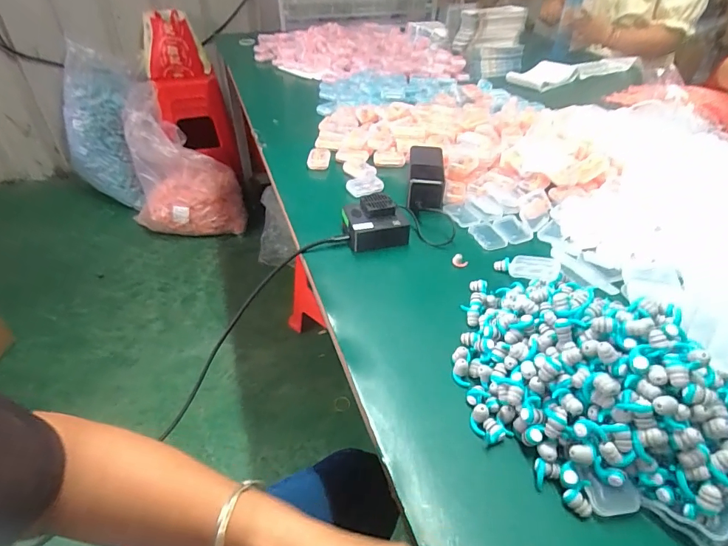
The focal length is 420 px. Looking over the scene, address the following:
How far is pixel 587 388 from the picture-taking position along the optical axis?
0.334 metres

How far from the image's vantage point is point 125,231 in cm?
200.3

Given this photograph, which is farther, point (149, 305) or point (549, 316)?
point (149, 305)

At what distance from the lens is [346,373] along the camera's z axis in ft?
1.328

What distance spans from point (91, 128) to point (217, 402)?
1575mm

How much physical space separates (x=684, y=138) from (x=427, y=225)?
48.8cm

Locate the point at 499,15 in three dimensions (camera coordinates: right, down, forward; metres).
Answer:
(0.339, -0.645, 1.050)

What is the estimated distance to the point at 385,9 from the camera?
1.553 metres

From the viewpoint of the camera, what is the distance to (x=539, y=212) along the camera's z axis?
619 mm

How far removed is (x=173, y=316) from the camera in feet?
5.004

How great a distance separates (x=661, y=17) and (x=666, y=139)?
2.603 feet

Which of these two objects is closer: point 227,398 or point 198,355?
point 227,398

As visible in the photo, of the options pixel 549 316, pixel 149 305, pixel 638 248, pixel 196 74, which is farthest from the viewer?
pixel 196 74

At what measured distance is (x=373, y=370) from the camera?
0.413 m

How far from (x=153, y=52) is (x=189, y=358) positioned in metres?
1.534

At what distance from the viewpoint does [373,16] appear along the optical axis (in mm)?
1542

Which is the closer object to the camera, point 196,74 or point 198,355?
point 198,355

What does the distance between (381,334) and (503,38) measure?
3.241 feet

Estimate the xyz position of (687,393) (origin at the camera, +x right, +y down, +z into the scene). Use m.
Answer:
(0.235, 0.088, 0.305)

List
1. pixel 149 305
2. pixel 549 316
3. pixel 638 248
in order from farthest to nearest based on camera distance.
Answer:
1. pixel 149 305
2. pixel 638 248
3. pixel 549 316

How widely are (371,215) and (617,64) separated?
3.598 feet

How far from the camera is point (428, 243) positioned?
0.574 metres

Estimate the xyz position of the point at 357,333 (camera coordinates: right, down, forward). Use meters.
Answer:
(-0.007, 0.065, 0.452)
